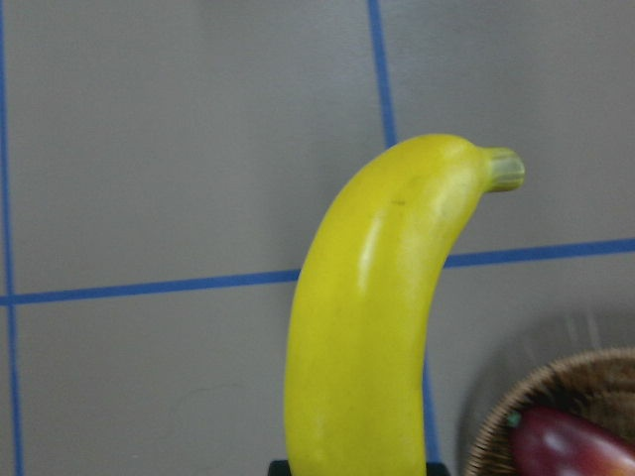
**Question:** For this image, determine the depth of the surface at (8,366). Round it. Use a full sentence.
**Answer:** From the lens, the surface at (8,366) is about 51 cm away.

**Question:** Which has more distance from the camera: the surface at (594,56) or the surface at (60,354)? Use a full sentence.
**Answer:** Seen from the camera, of the surface at (60,354) and the surface at (594,56) the further one is the surface at (60,354).

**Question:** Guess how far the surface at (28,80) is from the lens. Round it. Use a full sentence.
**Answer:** The camera's distance to the surface at (28,80) comes out to 53 cm.

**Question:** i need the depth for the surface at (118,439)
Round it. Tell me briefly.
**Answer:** The depth of the surface at (118,439) is 46 cm.

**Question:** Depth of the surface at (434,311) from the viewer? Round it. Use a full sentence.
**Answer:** As far as I can tell, the surface at (434,311) is 38 cm from the camera.

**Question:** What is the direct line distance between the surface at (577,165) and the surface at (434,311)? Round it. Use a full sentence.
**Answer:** Between the surface at (577,165) and the surface at (434,311), the distance is 16 cm.

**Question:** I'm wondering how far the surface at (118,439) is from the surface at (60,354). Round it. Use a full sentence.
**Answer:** The real-world distance between the surface at (60,354) and the surface at (118,439) is approximately 11 cm.

